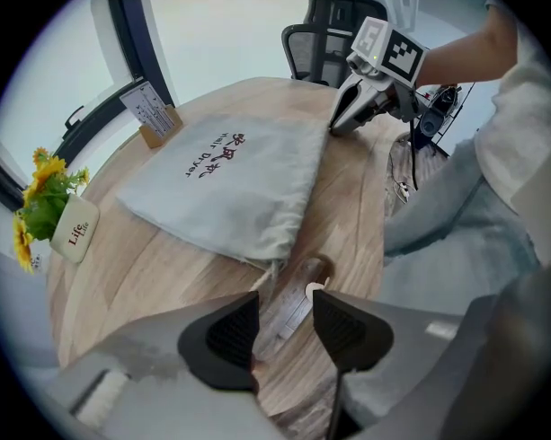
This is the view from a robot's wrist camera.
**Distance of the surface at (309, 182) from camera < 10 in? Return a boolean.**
true

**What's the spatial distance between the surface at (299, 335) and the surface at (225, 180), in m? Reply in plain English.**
As the crow flies, the surface at (299, 335) to the surface at (225, 180) is 0.175 m.

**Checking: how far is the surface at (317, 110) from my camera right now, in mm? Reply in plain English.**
The camera is separated from the surface at (317, 110) by 265 mm.

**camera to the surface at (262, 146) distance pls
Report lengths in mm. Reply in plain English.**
The estimated depth of the surface at (262, 146) from the camera is 182 mm.

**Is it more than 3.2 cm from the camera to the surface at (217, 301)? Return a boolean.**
true

